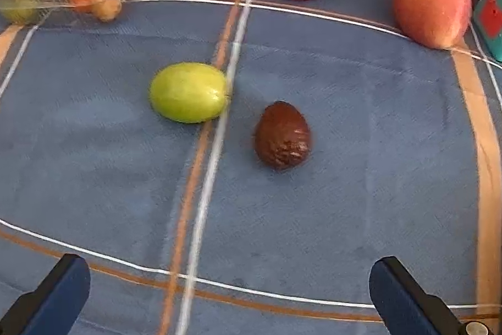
- Based on the image, is the green fruit at (186, 91) more than 37 millimeters across?
= yes
- To get to the green fruit at (186, 91), must the dark wrinkled fruit at (283, 139) move right or left in the picture?
= left
- Based on the photo, is the dark wrinkled fruit at (283, 139) too wide to grip with fingers that open to 20 millimeters?
= yes
